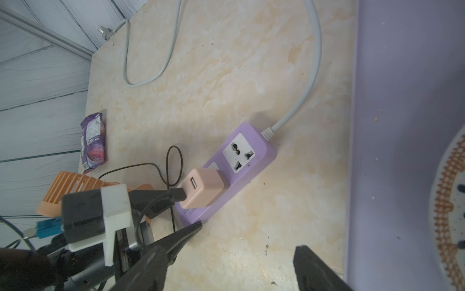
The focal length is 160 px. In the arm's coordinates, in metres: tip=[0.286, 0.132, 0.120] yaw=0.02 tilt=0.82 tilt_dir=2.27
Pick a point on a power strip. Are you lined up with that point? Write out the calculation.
Power strip: at (246, 153)
Where the gripper would land if lowered vertically: (283, 213)
Offset right in the image ≈ -0.031 m
Offset up in the image ≈ 0.062 m
Image right, in the arm's axes = (cos(yaw), sin(yaw)) = (cos(0.02), sin(0.02)) = (1.000, 0.020)
Image up, in the arm's axes = (-sin(yaw), cos(yaw)) = (-0.020, 1.000)
Move = offset right × image right + offset up × image up = -0.031 × (1.000, 0.020) + 0.062 × (-0.020, 1.000) = (-0.032, 0.061) m
Target = tip + move = (0.286, 0.132) + (-0.032, 0.061) = (0.254, 0.193) m
Length of the move = √((-0.032)² + 0.061²) = 0.069 m
Lined up (within 0.02 m)? 0.069 ≥ 0.02, so no
